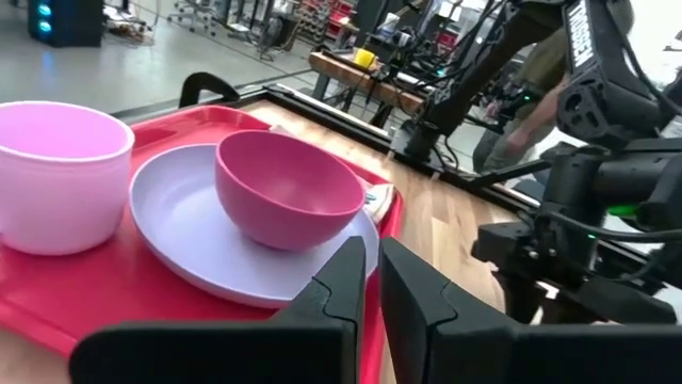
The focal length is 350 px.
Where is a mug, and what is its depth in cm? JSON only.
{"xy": [65, 142], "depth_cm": 27.6}
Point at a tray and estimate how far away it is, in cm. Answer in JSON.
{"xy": [69, 294], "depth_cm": 24.1}
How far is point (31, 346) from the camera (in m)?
0.21
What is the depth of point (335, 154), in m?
0.66
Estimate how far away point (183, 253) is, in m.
0.31
